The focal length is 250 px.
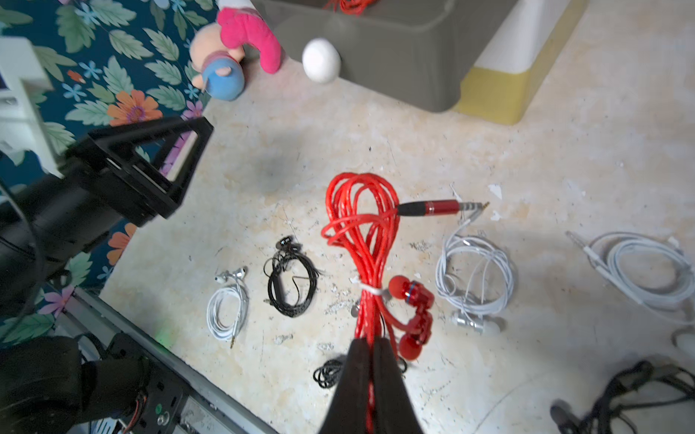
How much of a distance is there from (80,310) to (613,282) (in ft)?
2.545

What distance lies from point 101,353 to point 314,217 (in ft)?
1.240

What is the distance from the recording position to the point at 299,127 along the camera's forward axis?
43.7 cm

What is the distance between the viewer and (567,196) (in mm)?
234

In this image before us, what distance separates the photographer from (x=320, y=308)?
30.6 centimetres

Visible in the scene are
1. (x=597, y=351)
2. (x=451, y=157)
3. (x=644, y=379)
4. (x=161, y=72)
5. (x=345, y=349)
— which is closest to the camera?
(x=644, y=379)

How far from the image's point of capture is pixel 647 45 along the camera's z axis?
9.74 inches

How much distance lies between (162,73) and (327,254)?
0.612 m

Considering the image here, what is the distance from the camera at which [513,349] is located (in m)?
0.215

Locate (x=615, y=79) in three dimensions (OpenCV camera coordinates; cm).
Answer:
(29.4, -14.1, 25.0)

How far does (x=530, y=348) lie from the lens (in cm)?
21.1

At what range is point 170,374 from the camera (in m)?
0.354

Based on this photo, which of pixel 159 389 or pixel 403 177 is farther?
pixel 159 389

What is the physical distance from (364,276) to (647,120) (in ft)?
1.103

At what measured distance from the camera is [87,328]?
1.534 ft

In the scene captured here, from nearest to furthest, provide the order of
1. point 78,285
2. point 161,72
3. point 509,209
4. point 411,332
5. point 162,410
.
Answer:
1. point 411,332
2. point 509,209
3. point 162,410
4. point 78,285
5. point 161,72

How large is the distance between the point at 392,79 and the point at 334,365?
0.833ft

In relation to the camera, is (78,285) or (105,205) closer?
(105,205)

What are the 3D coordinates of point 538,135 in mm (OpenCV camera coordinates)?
(215, -85, 265)

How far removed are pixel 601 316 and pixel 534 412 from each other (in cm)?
9.3

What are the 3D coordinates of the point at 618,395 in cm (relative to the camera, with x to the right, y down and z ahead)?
(20.5, 12.6, 18.0)

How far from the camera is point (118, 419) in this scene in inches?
13.81

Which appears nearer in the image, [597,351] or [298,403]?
[597,351]
